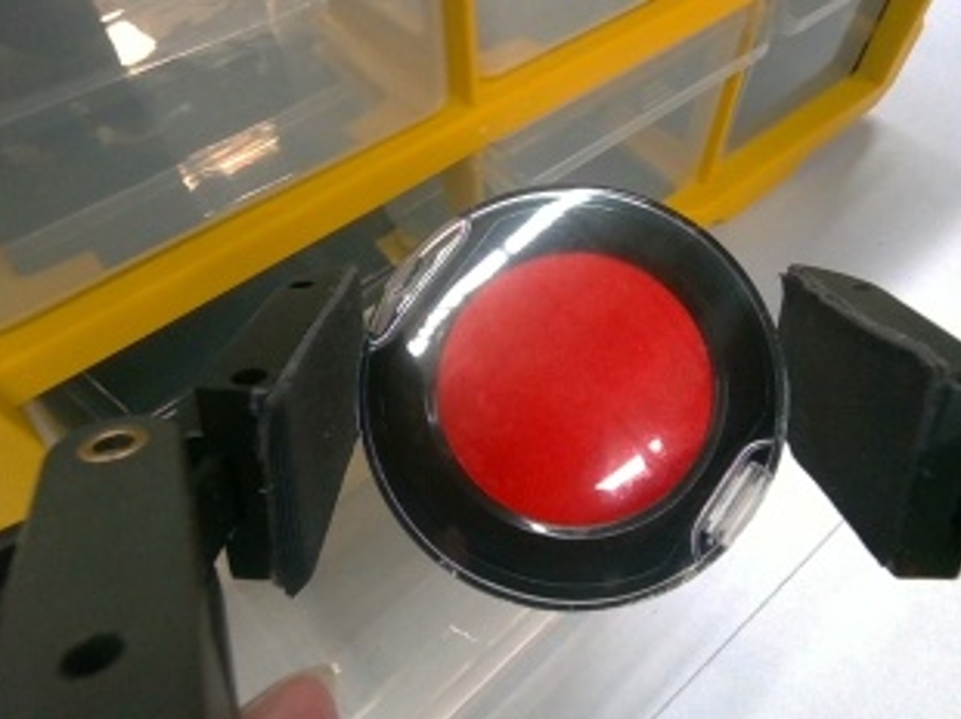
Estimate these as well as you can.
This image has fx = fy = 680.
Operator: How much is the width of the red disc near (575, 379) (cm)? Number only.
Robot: 3.7
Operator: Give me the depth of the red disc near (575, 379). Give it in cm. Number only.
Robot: 9.2
